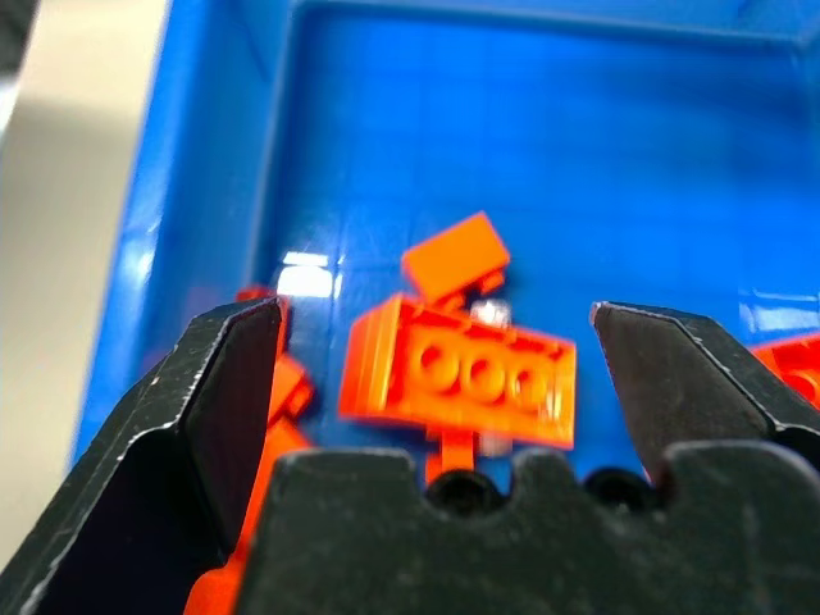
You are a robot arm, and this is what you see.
Would you mind estimating how wide the orange block at (465, 259) is in inches? Leave out the unit. Answer: 0.8
Depth of the orange block at (465, 259) from the viewer in inches? Leave out the unit. Answer: 6.1
Tell me the actual length of the orange block at (465, 259). [inches] Leave out the unit. Answer: 1.2
